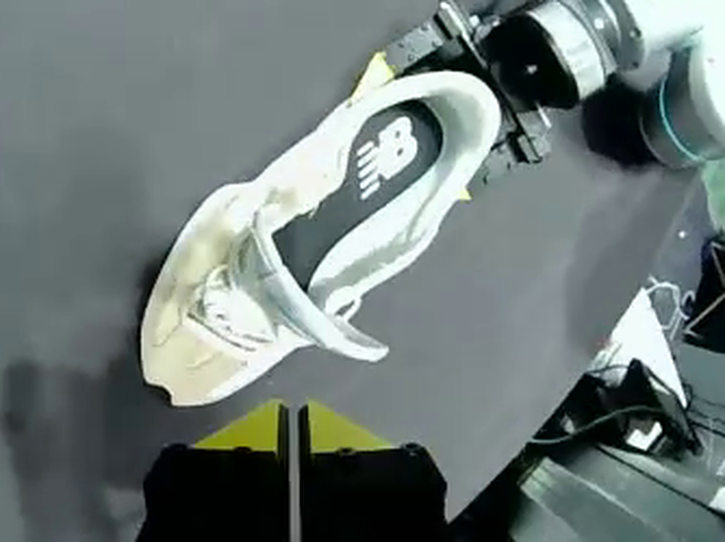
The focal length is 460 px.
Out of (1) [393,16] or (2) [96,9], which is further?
(1) [393,16]

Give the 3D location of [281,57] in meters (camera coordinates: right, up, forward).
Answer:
(-0.059, 0.161, 0.316)

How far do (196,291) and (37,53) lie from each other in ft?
0.734

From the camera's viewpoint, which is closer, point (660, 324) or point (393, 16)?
point (393, 16)

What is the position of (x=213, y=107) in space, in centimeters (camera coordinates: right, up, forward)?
(-10.6, 11.8, 30.5)

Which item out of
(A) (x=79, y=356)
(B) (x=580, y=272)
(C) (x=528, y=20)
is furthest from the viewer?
(B) (x=580, y=272)

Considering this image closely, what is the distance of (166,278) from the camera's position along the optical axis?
0.902 feet

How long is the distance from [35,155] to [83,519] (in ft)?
1.025

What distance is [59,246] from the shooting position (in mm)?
280

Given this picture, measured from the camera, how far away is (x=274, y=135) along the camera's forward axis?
323 millimetres

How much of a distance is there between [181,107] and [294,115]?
8.4 centimetres

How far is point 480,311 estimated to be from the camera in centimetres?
40.5

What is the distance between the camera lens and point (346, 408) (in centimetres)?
37.3

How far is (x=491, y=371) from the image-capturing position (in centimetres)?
42.1

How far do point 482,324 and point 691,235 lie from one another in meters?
1.852

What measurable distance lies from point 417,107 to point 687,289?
199.0 cm

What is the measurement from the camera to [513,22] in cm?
24.6

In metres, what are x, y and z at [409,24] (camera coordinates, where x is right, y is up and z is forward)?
(0.043, 0.205, 0.346)

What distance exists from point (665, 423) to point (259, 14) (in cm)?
91.1

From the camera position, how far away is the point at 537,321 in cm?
43.2

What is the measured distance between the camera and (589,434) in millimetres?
776

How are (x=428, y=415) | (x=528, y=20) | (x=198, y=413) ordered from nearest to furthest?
(x=528, y=20)
(x=198, y=413)
(x=428, y=415)

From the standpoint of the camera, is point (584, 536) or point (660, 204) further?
point (584, 536)
